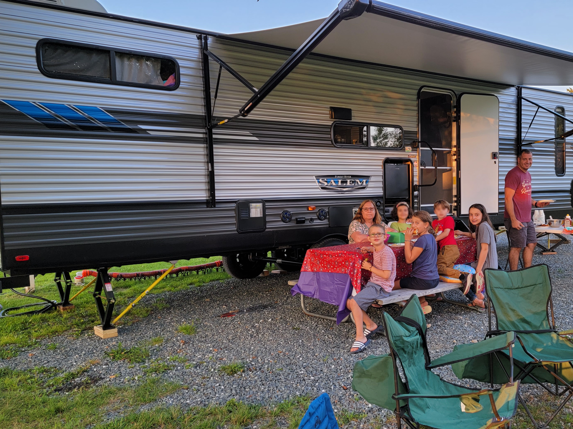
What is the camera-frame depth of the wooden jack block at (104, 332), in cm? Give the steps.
Opposite edges: (94, 330), (118, 334)
Physical size across the line of sight: about 23.3 cm
Apparent size = sqrt((118 - 94)^2 + (334 - 330)^2) = 24 px
Focal length: about 480 px
Depth = focal length * physical size / apparent size = 480 * 23.3 / 24 = 466.0 cm
